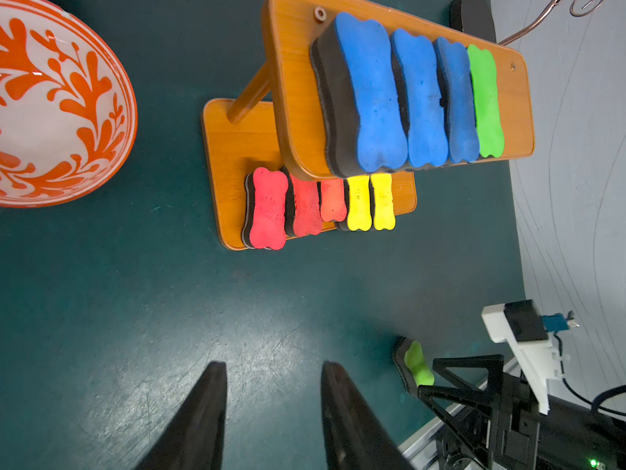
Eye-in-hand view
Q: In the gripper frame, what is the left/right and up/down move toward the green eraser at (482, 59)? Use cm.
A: 14.2 cm right, 10.1 cm up
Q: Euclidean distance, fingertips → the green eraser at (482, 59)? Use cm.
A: Roughly 23.0 cm
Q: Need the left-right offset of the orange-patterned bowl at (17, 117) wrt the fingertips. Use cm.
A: 17.3 cm left
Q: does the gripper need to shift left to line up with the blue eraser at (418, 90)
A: No
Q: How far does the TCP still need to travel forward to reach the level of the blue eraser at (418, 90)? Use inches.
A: Roughly 3.9 in
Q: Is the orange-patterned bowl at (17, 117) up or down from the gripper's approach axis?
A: Up
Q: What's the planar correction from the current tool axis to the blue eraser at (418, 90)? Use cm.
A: 7.9 cm right, 8.4 cm up
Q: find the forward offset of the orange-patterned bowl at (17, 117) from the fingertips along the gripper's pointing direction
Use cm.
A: Roughly 12.9 cm
